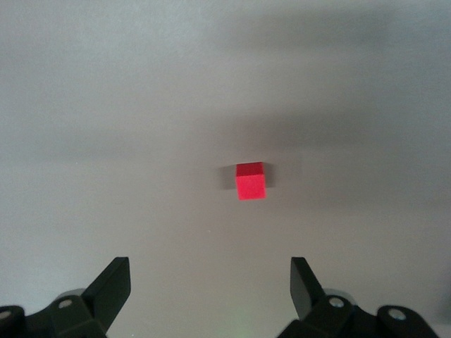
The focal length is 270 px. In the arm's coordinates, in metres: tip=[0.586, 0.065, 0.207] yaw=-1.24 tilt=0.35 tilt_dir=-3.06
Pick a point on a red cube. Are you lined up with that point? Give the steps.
Red cube: pixel (249, 176)
Where the gripper would land: (233, 152)
Offset right in the image: about 0.021 m
Offset up in the image: about -0.018 m
Image right, in the arm's axes = (cos(yaw), sin(yaw)) = (cos(-1.24), sin(-1.24)) = (0.325, -0.946)
Image up, in the arm's axes = (-sin(yaw), cos(yaw)) = (0.946, 0.325)
Move = offset right * image right + offset up * image up = 0.021 * (0.325, -0.946) + (-0.018) * (0.946, 0.325) = (-0.010, -0.026) m
New position = tip + move = (0.586, 0.065) + (-0.010, -0.026) = (0.576, 0.039) m
Distance to move = sqrt((-0.010)^2 + (-0.026)^2) = 0.028 m
Lined up (within 0.02 m)? 0.028 >= 0.02, so no
